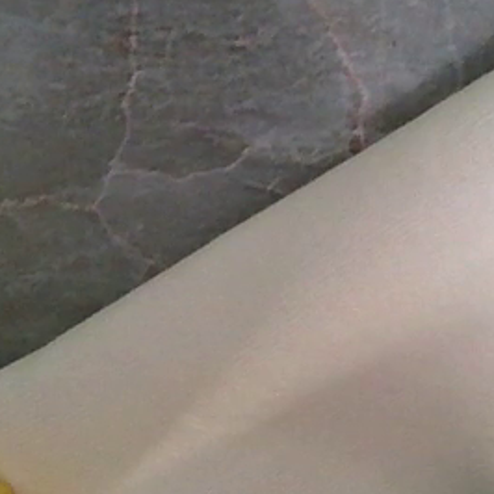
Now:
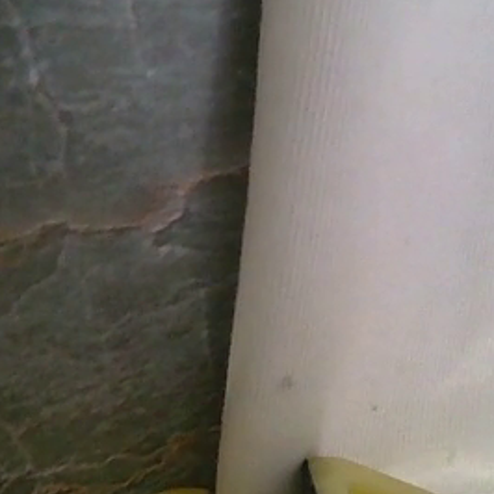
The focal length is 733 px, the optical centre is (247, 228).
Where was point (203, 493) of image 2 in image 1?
on the gripper
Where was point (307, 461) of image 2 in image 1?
on the gripper
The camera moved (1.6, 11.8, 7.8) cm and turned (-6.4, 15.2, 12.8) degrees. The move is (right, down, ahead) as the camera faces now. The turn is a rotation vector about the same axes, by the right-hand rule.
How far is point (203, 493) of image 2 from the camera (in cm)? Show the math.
In image 1: it moves with the camera, so can't triangulate
Depth by eye ≈ 8.9 cm
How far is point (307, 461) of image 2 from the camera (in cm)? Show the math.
In image 1: it moves with the camera, so can't triangulate
Depth by eye ≈ 8.9 cm
